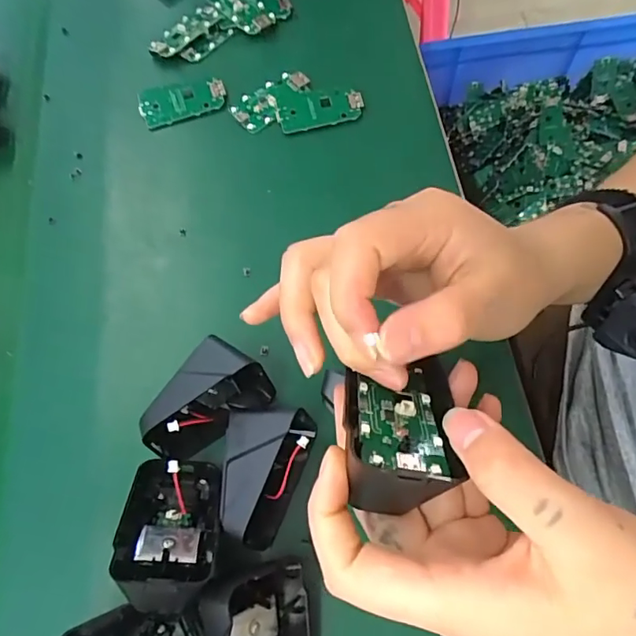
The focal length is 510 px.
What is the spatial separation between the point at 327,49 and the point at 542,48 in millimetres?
527

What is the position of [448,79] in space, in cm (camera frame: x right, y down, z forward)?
(20.6, -37.8, 81.0)

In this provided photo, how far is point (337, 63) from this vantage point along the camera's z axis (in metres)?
0.391

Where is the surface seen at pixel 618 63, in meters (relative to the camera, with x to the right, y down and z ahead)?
(0.469, -0.397, 0.799)

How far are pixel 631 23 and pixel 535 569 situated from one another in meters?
0.891

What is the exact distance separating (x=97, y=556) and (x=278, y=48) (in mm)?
378

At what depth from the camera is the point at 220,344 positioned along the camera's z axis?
0.912ft

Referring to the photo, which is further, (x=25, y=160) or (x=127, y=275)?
(x=25, y=160)

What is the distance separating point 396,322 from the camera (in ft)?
0.581

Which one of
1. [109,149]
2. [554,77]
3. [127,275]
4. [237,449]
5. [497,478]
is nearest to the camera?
[497,478]

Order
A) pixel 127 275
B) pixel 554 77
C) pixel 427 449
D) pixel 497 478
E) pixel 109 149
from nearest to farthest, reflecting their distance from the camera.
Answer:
pixel 497 478 < pixel 427 449 < pixel 127 275 < pixel 109 149 < pixel 554 77

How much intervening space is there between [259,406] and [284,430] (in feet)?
0.154

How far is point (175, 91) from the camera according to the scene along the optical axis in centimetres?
38.5

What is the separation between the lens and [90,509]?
29.4 centimetres

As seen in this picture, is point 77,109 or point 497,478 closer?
point 497,478

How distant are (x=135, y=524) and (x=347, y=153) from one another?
277mm

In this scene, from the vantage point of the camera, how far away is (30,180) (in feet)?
1.208

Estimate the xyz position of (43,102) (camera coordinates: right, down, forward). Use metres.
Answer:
(-0.212, -0.166, 0.396)

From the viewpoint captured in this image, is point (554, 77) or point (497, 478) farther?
point (554, 77)

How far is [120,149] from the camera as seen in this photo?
37.0 centimetres

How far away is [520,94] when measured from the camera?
2.668 feet

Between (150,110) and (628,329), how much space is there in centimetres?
34.7

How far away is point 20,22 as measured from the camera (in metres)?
0.458
